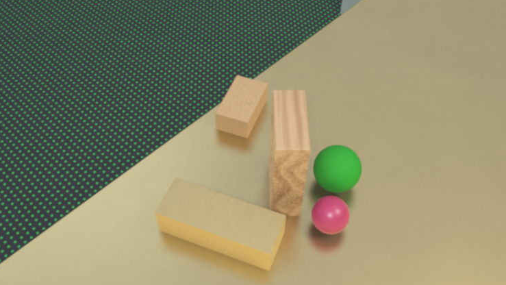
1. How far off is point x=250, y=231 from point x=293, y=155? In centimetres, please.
9.6
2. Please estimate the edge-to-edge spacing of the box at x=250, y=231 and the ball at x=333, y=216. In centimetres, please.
3.1
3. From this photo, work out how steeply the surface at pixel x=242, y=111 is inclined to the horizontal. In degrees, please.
0
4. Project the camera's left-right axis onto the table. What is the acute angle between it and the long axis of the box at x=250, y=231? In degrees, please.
21
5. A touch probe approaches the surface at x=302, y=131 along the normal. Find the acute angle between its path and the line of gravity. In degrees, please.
0
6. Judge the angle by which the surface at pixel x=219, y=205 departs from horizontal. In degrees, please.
0
